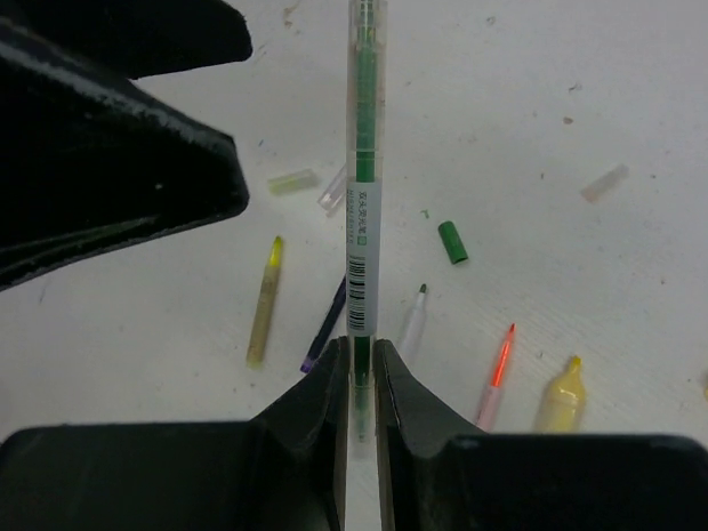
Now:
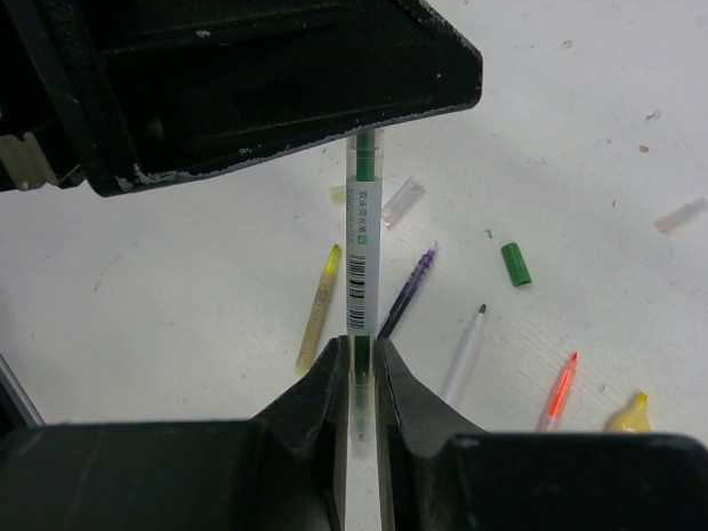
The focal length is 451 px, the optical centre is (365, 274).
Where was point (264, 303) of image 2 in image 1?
[211, 300]
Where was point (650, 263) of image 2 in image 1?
[578, 231]
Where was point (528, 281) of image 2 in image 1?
[465, 258]
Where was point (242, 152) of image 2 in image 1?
moved
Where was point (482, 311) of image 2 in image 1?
[423, 290]
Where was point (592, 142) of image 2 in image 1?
[519, 116]
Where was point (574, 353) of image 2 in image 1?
[512, 324]
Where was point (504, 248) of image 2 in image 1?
[440, 227]
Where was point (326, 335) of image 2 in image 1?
[275, 328]
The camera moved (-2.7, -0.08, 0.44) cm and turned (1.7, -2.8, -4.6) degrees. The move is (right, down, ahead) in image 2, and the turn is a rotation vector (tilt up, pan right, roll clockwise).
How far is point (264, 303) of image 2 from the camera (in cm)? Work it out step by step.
Match in image 1: (211, 300)
Lens distortion: small
With the camera's turn undone = (211, 300) rotated by (-1.7, 2.8, 4.6) degrees = (233, 302)
Disparity in x = 233 - 264 = -31 px
Pixels from centre = 233 - 365 = -132 px
Depth = (focal length * move right - pixels from centre * move ahead) / disparity = (451 * (-2.7) - (-132) * 0.44) / (-31) = (-1217.7 - (-58.08)) / (-31) = -1159.62 / (-31) = 37.4 cm
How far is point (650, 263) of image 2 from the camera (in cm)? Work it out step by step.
Match in image 1: (578, 231)
Lens distortion: small
With the camera's turn undone = (578, 231) rotated by (-1.7, 2.8, 4.6) degrees = (607, 262)
Disparity in x = 607 - 650 = -43 px
Pixels from centre = 607 - 365 = 242 px
Depth = (focal length * move right - pixels from centre * move ahead) / disparity = (451 * (-2.7) - 242 * 0.44) / (-43) = (-1217.7 - 106.48) / (-43) = -1324.18 / (-43) = 30.8 cm
